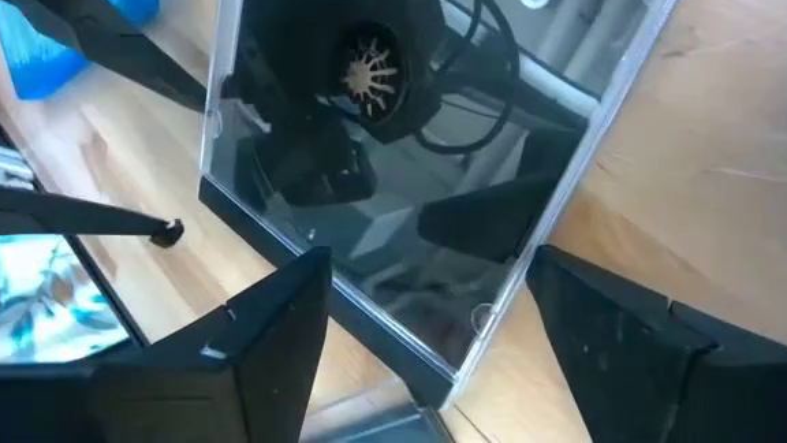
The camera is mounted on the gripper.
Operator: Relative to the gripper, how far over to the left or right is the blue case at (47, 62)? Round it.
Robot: Left by 19 cm
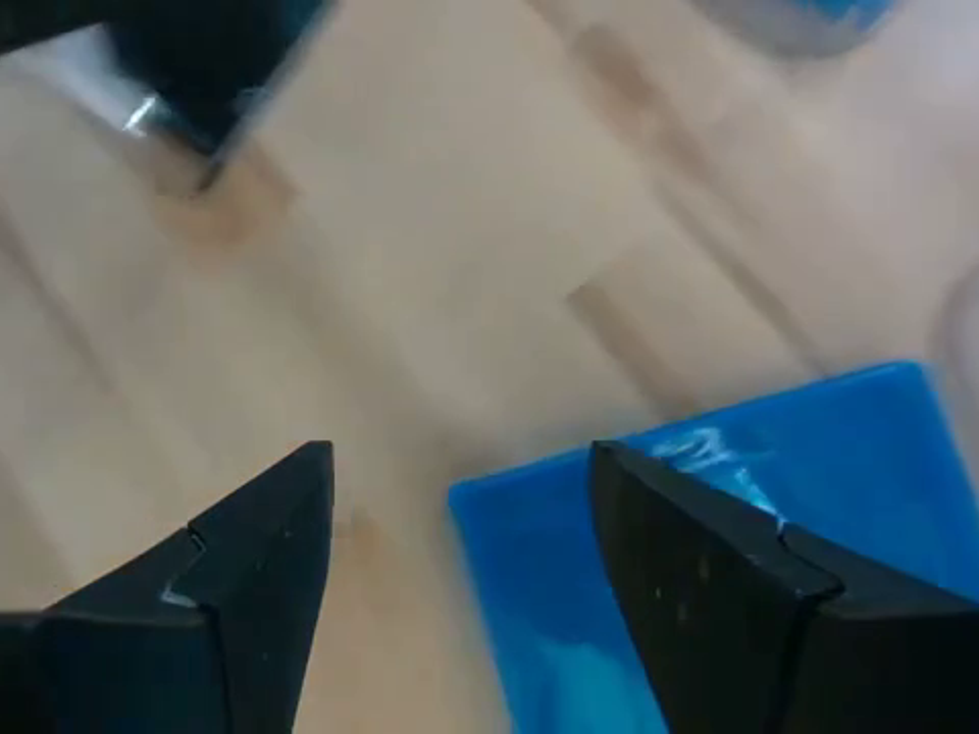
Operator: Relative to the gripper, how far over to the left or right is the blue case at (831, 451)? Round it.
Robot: Right by 11 cm
